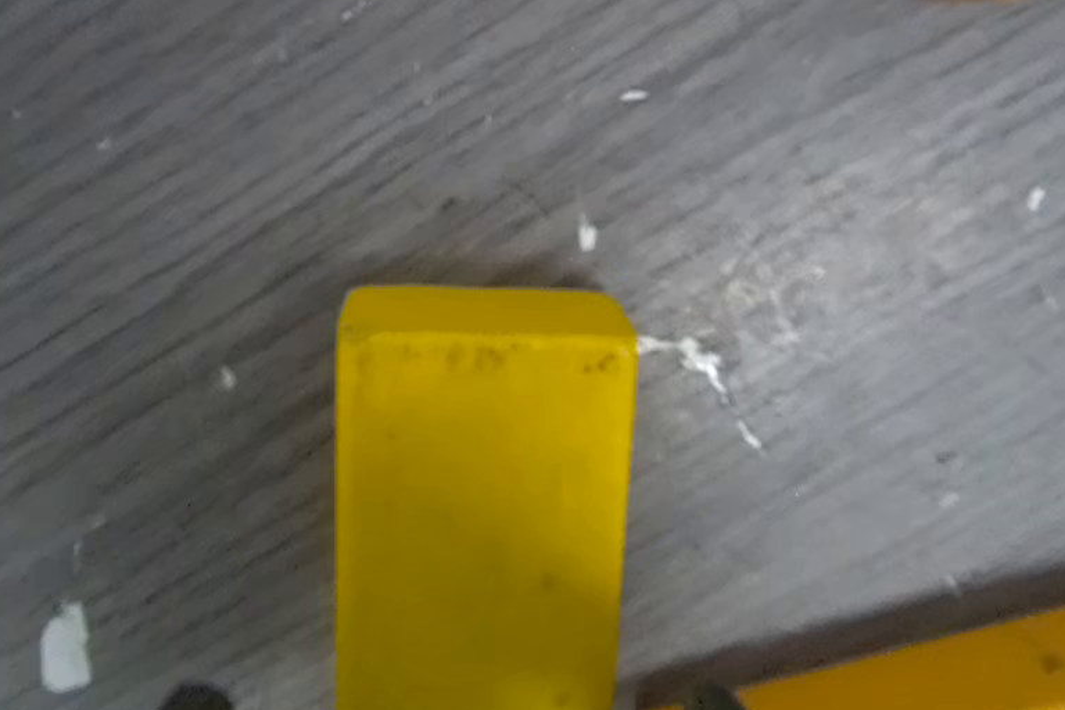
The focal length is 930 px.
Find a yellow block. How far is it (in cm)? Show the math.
Position in the image: (480, 574)
Endpoints: (336, 684), (616, 685)
Apparent size = sqrt((616 - 336)^2 + (685 - 684)^2) = 280 px
Actual size ≈ 2.9 cm
Depth = focal length * actual size / apparent size = 930 * 2.9 / 280 = 9.6 cm
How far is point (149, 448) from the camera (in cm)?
10.5
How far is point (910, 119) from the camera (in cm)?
9.9
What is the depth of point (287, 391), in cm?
10.4
